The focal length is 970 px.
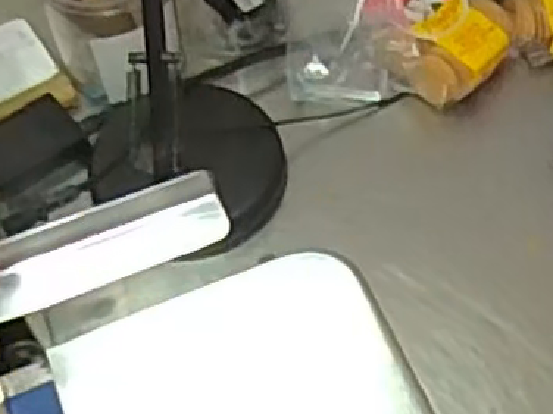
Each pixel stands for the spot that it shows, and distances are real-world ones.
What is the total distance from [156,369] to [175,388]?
13 millimetres

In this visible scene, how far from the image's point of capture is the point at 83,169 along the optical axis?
0.72 m

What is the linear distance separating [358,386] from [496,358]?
21.1 cm

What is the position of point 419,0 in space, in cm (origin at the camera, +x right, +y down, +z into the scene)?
(11.5, -16.5, 76.4)

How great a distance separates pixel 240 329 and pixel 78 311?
9.43 inches

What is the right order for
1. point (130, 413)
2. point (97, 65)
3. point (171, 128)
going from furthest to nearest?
point (97, 65) → point (171, 128) → point (130, 413)

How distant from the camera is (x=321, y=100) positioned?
0.78 m

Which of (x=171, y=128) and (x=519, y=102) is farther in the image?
(x=519, y=102)

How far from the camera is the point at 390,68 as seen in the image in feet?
2.46

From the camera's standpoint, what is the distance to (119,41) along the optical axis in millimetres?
731

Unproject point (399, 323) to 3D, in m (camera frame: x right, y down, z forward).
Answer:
(0.084, 0.079, 0.660)

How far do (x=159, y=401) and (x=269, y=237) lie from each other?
265 mm

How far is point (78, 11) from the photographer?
27.96 inches

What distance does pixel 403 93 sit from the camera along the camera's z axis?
760mm

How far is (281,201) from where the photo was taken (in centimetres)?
72.5

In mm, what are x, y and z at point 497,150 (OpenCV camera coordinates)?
(173, -44, 753)

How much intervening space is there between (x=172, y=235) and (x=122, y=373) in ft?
0.25

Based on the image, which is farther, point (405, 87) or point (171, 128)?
point (405, 87)

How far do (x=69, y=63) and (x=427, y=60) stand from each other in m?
0.28

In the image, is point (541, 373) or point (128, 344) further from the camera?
point (541, 373)

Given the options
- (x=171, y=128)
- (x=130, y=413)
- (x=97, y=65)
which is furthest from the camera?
(x=97, y=65)

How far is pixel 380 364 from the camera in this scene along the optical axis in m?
0.47

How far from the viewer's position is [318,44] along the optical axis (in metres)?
0.75
